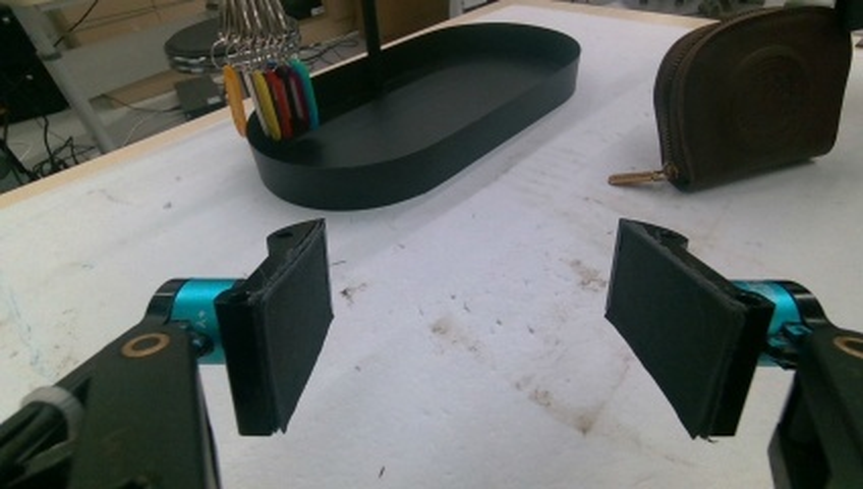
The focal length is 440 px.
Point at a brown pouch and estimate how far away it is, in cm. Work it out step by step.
Location: (754, 72)
Opposite edges: (707, 27), (747, 175)
Size in pixels = √((747 - 707)² + (175 - 27)²) = 153 px
True size ≈ 8.8 cm
Distance from the camera = focal length × true size / size in pixels = 440 × 8.8 / 153 = 25.3 cm
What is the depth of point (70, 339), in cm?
20.5
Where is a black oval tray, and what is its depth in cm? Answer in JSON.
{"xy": [420, 109], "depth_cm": 36.5}
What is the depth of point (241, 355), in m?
0.074
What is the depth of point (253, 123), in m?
0.306
